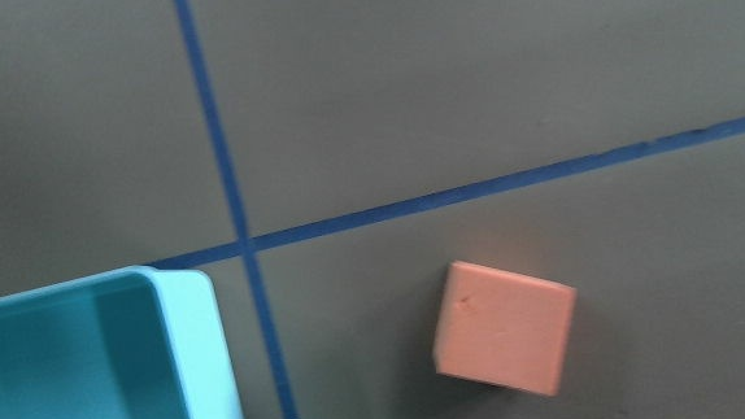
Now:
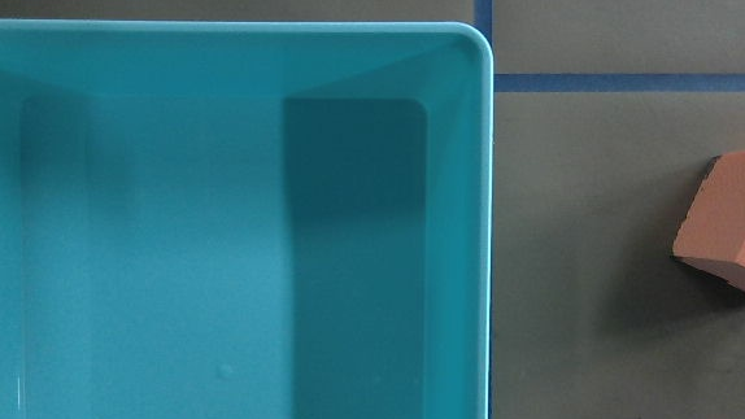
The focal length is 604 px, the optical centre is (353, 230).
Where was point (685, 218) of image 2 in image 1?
[441, 317]
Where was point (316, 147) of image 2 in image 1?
[130, 331]
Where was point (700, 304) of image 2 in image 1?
[474, 386]
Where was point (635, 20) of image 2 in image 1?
[356, 166]
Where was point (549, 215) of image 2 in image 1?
[327, 341]
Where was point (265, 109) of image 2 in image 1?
[85, 311]
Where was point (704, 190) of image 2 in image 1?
[447, 292]
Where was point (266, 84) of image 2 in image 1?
[69, 301]
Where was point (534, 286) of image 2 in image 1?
[330, 401]
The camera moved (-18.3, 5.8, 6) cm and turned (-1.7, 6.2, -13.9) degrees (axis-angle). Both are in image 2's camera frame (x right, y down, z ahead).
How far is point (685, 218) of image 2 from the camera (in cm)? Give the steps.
In image 1: (441, 317)
Lens distortion: small
Corrected for the turn = (441, 317) rotated by (1.7, -6.2, 13.9) degrees = (354, 309)
Parallax in x = 354 − 685 = -331 px
Pixels from centre = 354 − 353 = 1 px
Depth = (focal length × move right − pixels from centre × move ahead) / parallax = (604 × (-18.3) − 1 × 6) / (-331) = (-11053.2 − 6) / (-331) = -11059.2 / (-331) = 33.4 cm
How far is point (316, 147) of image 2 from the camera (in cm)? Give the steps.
In image 1: (130, 331)
Lens distortion: small
Corrected for the turn = (130, 331) rotated by (1.7, -6.2, 13.9) degrees = (37, 250)
Parallax in x = 37 − 316 = -279 px
Pixels from centre = 37 − 353 = -316 px
Depth = (focal length × move right − pixels from centre × move ahead) / parallax = (604 × (-18.3) − (-316) × 6) / (-279) = (-11053.2 − (-1896)) / (-279) = -9157.2 / (-279) = 32.8 cm
